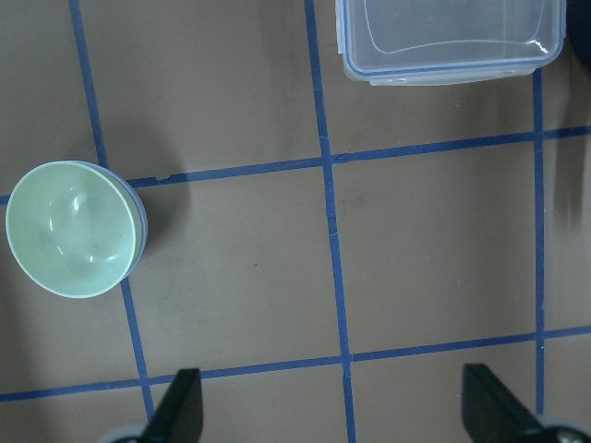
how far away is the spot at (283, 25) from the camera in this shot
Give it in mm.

Approx. 447 millimeters

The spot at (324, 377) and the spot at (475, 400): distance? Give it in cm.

Approx. 40.6 centimeters

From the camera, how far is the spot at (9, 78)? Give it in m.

Approx. 0.451 meters

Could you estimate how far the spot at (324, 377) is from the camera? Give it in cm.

Approx. 51.7 centimeters

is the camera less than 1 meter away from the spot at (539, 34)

Yes

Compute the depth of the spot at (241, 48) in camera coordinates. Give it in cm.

Approx. 45.0 centimeters

